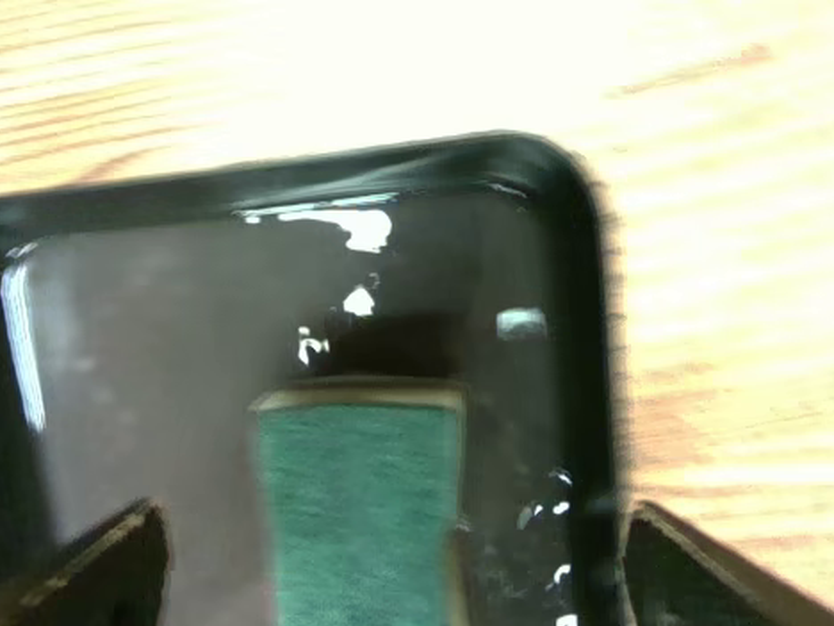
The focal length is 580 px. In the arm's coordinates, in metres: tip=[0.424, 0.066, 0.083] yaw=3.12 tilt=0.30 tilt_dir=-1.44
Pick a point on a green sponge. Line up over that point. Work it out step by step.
Green sponge: pixel (360, 439)
Where the gripper would land: (405, 422)
Gap right in the picture ~ -0.012 m
Gap up in the picture ~ -0.005 m
Picture right, in the arm's axes = (cos(yaw), sin(yaw)) = (cos(3.12), sin(3.12)) = (-1.000, 0.022)
Picture up, in the arm's axes = (-sin(yaw), cos(yaw)) = (-0.022, -1.000)
Move = gap right * picture right + gap up * picture up = -0.012 * (-1.000, 0.022) + (-0.005) * (-0.022, -1.000) = (0.012, 0.005) m
Goal = tip + move = (0.424, 0.066) + (0.012, 0.005) = (0.436, 0.071) m
Distance to move = sqrt(0.012**2 + 0.005**2) = 0.013 m
Lined up already (within 0.02 m)? 0.013 < 0.02, so yes
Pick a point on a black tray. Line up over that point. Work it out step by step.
Black tray: pixel (104, 311)
Where the gripper would land: (405, 422)
Gap right in the picture ~ -0.099 m
Gap up in the picture ~ 0.025 m
Picture right, in the arm's axes = (cos(yaw), sin(yaw)) = (cos(3.12), sin(3.12)) = (-1.000, 0.022)
Picture up, in the arm's axes = (-sin(yaw), cos(yaw)) = (-0.022, -1.000)
Move = gap right * picture right + gap up * picture up = -0.099 * (-1.000, 0.022) + 0.025 * (-0.022, -1.000) = (0.098, -0.027) m
Goal = tip + move = (0.424, 0.066) + (0.098, -0.027) = (0.522, 0.039) m
Distance to move = sqrt(0.098**2 + (-0.027)**2) = 0.102 m
Lined up already (within 0.02 m)? 0.102 >= 0.02, so no
